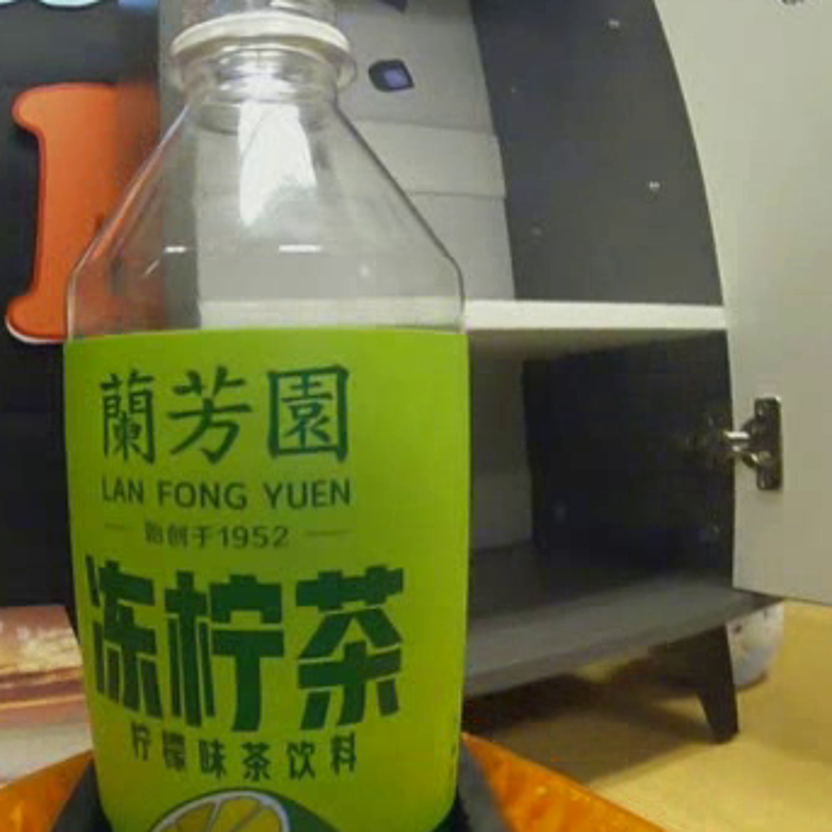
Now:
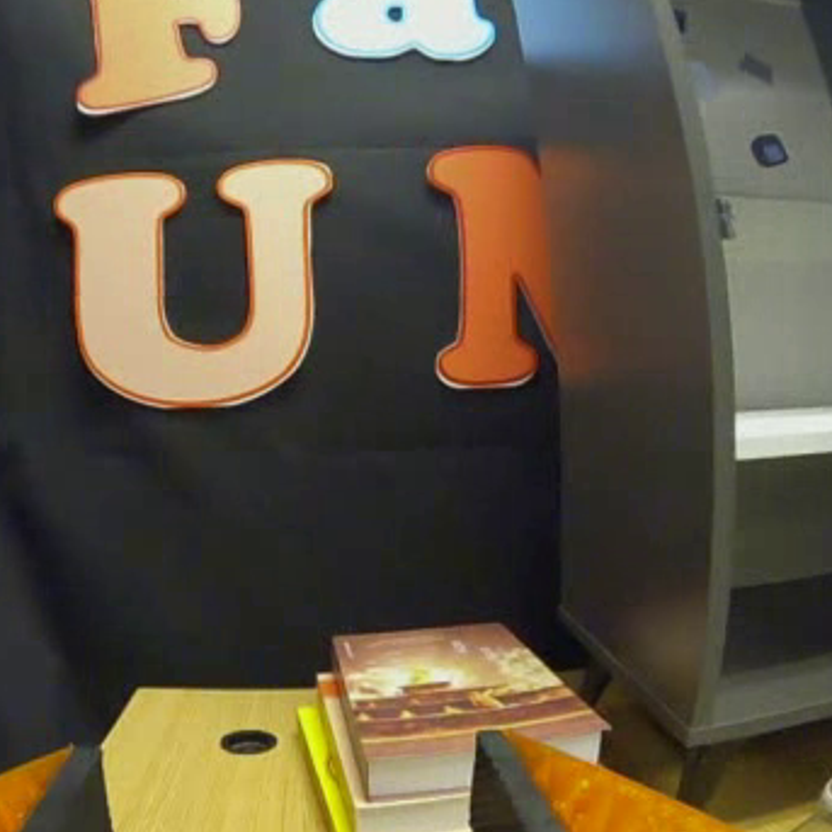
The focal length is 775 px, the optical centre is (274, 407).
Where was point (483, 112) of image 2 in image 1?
[84, 54]
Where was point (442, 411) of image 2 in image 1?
[19, 371]
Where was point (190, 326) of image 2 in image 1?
out of view
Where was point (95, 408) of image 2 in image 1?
out of view
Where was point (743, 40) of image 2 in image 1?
out of view
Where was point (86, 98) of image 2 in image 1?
out of view
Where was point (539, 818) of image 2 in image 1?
on the gripper
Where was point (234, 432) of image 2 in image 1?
out of view
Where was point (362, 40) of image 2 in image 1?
out of view
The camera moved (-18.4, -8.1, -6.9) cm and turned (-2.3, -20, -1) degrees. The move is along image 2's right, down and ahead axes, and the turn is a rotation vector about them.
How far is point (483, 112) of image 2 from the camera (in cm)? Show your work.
Same point in image 1: (84, 54)
Lens distortion: too large to triangulate
Estimated depth ≈ 84.9 cm
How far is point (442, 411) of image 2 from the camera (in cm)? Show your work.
Same point in image 1: (19, 371)
Lens distortion: too large to triangulate
Estimated depth ≈ 84.9 cm
